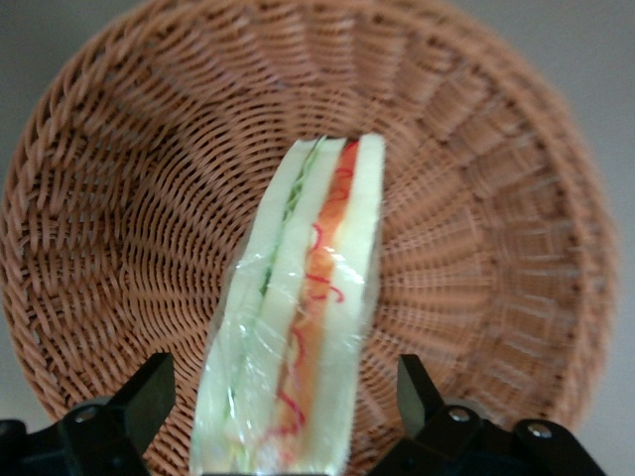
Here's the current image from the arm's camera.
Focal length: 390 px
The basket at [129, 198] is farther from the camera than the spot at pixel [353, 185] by 4.3 cm.
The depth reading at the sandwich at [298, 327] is 15.2 cm.
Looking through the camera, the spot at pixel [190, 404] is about 23.1 cm away.
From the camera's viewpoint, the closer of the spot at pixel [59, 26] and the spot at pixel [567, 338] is the spot at pixel [567, 338].
